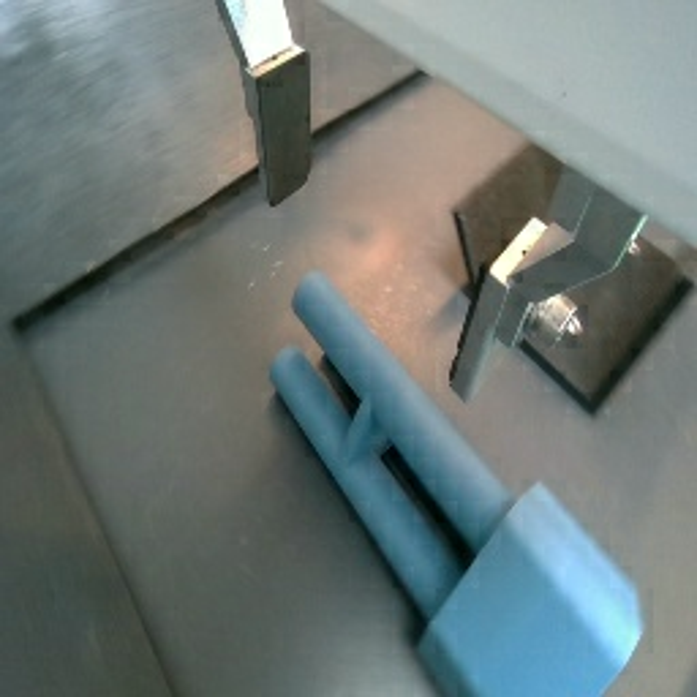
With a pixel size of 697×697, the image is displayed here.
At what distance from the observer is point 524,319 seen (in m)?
0.10

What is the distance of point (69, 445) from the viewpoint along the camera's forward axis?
0.20m

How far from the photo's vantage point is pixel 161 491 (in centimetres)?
18.9

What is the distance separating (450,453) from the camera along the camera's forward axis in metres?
0.15

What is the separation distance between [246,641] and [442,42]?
0.16 meters

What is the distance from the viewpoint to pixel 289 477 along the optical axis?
195 mm

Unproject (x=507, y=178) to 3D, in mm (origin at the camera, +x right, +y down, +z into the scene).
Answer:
(100, -78, 254)

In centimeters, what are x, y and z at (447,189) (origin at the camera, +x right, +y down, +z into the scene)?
(7.6, -8.6, 30.1)

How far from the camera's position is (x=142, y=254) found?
9.97 inches

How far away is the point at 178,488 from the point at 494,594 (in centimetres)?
13.4

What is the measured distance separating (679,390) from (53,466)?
0.31m

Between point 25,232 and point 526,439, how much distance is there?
0.27m

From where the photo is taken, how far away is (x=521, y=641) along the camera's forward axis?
12.6cm

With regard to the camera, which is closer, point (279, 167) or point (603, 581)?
point (603, 581)

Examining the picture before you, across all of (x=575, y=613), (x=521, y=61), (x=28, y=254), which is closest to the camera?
(x=521, y=61)

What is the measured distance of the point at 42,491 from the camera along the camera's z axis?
16.4 cm

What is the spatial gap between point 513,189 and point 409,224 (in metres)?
0.07

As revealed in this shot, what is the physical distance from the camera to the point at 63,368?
21.4 centimetres

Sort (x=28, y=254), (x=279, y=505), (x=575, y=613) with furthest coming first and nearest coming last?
(x=28, y=254), (x=279, y=505), (x=575, y=613)

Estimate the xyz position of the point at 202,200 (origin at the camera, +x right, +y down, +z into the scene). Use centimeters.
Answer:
(-8.5, -7.0, 26.3)

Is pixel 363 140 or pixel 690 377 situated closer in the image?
pixel 690 377

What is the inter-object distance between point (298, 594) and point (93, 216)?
0.18m

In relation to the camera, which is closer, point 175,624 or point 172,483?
point 175,624
